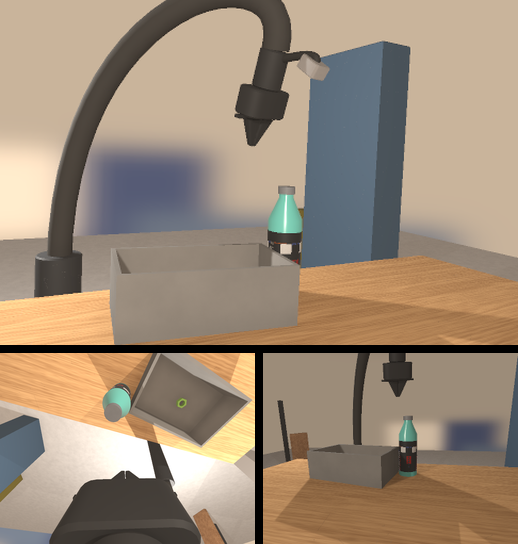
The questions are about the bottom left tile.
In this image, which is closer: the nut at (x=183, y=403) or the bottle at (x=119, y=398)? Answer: the bottle
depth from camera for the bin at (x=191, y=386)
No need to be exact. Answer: about 32 cm
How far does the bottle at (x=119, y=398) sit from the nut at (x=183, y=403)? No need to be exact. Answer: about 24 cm
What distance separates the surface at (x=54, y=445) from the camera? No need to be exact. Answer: about 139 cm
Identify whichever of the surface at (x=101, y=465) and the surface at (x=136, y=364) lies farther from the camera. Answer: the surface at (x=101, y=465)
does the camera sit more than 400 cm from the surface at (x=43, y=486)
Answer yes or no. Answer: no
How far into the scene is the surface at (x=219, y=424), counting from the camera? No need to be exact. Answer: about 31 cm
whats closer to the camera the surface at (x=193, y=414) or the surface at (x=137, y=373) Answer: the surface at (x=137, y=373)
